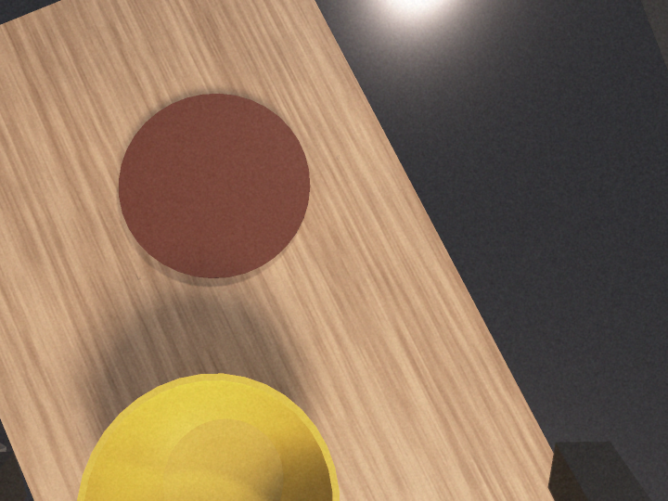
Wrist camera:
Query: Camera distance of the bowl near (211,447)? In cm, please. Round it.
Result: Roughly 26 centimetres
Query: In this picture, how far from the camera is the coaster near (214,186)? In cm, please. Round it.
Result: Roughly 28 centimetres
Query: Compute the depth of the spot at pixel (562,212) in camera coordinates. In cm, please. Round it.
Result: Roughly 29 centimetres
